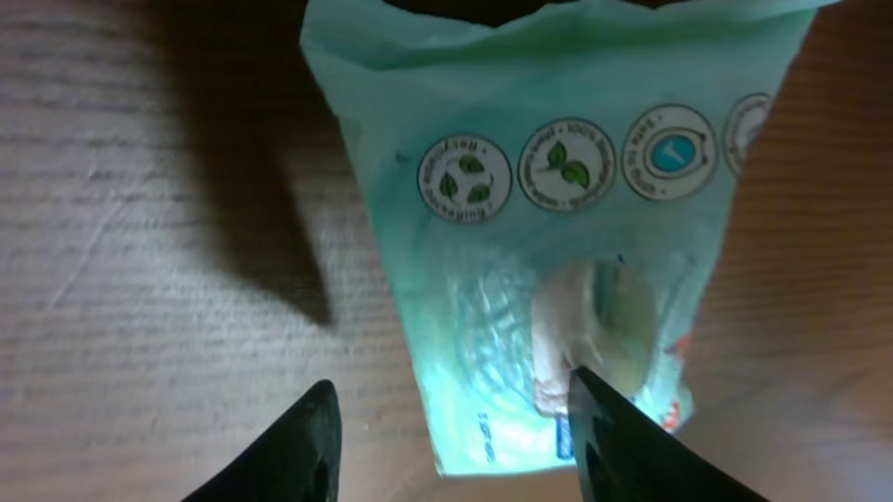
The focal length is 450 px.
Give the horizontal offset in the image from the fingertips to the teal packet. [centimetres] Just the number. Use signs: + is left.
-2.1
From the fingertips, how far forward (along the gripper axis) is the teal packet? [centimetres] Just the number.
1.8
